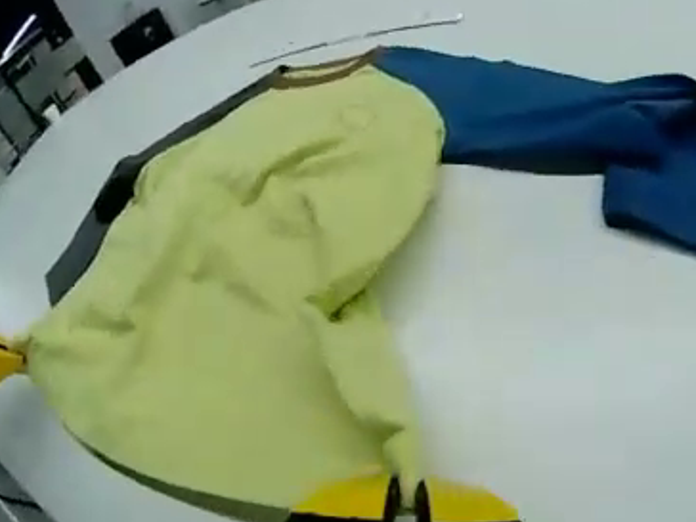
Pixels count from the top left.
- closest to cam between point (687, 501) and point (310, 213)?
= point (687, 501)
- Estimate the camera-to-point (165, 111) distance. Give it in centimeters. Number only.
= 55.6
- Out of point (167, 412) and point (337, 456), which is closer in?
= point (337, 456)
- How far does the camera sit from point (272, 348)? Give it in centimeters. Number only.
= 19.1
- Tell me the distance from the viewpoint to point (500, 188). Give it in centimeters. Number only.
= 21.9
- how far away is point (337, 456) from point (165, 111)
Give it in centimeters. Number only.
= 58.8
